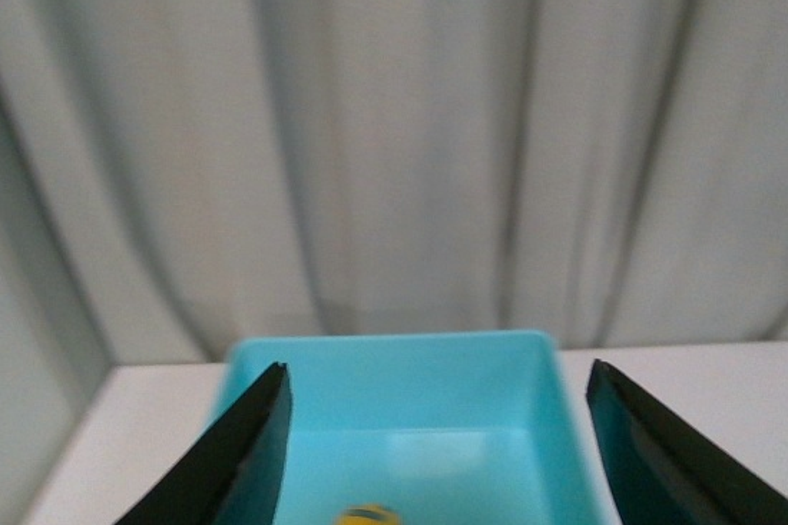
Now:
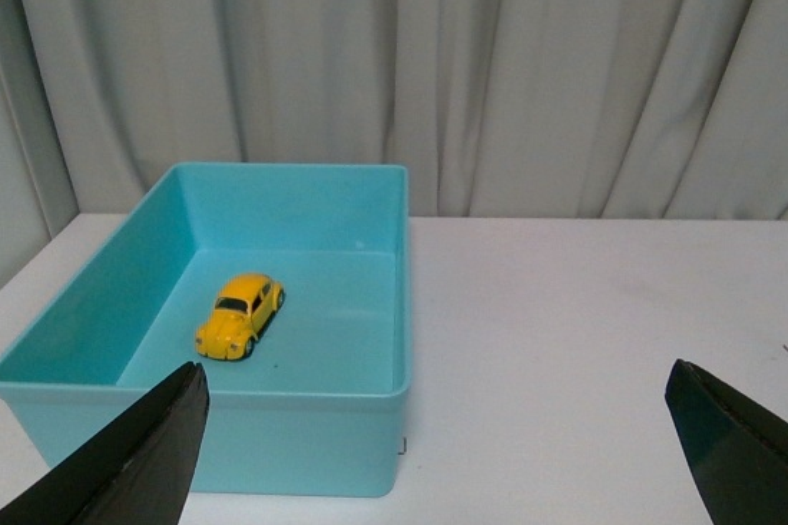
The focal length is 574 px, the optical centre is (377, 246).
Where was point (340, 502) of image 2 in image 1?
out of view
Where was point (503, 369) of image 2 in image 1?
hidden
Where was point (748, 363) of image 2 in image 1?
out of view
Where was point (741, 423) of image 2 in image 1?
on the gripper
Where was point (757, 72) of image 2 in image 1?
out of view
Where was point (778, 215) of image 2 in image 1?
out of view
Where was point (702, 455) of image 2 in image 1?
on the gripper
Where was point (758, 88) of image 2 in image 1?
out of view
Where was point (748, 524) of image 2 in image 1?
on the gripper
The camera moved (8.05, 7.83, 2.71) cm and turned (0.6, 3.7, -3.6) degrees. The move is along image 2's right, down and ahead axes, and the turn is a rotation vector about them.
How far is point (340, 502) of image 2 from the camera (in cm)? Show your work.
Match in image 1: out of view, so can't triangulate
Depth by eye ≈ 36.4 cm
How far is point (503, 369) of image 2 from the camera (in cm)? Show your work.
Match in image 1: hidden, so can't triangulate
Depth by eye ≈ 47.0 cm
